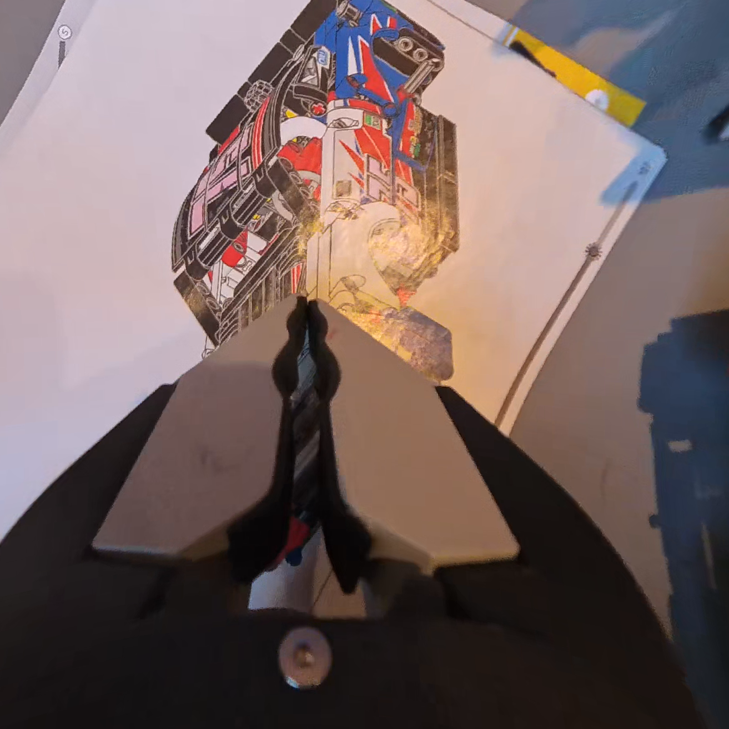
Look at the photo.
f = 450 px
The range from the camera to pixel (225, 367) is 0.098 meters.
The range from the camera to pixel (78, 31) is 0.132 meters.
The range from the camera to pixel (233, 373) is 0.096 meters.
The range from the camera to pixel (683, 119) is 0.171 meters.
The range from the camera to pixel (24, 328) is 0.128 meters.
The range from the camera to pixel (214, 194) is 0.142 meters.
